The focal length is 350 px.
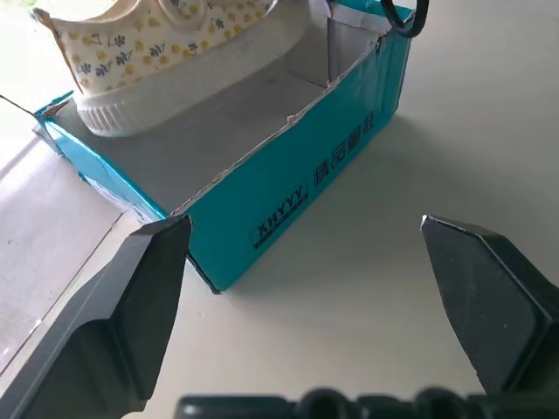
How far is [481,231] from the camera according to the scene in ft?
0.259

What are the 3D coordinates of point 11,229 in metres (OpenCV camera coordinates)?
(-0.222, 0.015, 0.281)

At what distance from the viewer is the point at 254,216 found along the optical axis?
0.201m

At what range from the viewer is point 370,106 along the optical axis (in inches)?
9.78

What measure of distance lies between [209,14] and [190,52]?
28mm

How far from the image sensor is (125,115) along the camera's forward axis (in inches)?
8.22

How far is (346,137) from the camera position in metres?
0.243

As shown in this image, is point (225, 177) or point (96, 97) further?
point (96, 97)

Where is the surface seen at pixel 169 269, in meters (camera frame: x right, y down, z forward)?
(-0.027, 0.014, 0.082)

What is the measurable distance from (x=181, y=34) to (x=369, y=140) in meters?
0.161

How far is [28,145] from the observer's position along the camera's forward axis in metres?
0.336

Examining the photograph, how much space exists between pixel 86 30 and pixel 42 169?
0.615 ft

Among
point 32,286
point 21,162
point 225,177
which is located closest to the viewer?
point 225,177

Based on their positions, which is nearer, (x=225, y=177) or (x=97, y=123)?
(x=225, y=177)

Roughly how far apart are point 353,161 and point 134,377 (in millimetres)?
237

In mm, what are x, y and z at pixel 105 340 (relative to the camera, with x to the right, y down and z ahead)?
(-31, 23, 60)

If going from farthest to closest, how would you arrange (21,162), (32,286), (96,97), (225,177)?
(21,162) > (32,286) > (96,97) > (225,177)

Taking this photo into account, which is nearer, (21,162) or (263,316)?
(263,316)

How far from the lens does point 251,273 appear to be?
0.232 meters

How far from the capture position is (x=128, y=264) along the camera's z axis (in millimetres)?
69

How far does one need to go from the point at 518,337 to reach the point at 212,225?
5.35 inches

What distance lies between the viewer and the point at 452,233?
0.085 m

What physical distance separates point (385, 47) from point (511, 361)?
20.4 cm
